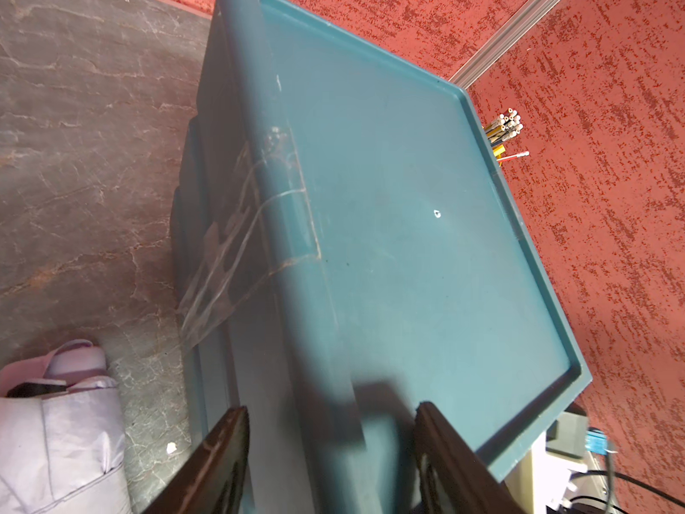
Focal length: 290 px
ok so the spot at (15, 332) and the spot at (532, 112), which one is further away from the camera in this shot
spot at (532, 112)

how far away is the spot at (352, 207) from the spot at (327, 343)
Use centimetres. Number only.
6

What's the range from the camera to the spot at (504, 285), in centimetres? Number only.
17

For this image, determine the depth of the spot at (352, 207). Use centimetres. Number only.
12

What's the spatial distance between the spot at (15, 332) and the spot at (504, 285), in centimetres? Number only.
33

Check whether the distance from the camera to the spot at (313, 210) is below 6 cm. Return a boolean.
false

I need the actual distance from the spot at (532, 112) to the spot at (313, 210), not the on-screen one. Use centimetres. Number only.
74

